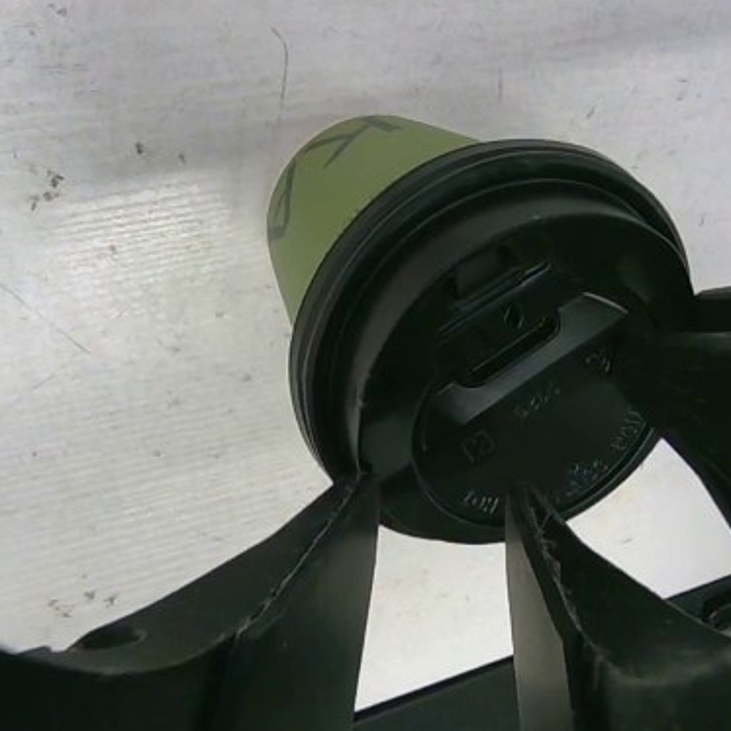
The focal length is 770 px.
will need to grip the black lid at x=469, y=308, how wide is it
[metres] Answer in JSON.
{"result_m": 0.064}
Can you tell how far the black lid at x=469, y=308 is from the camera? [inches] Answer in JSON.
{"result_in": 5.4}
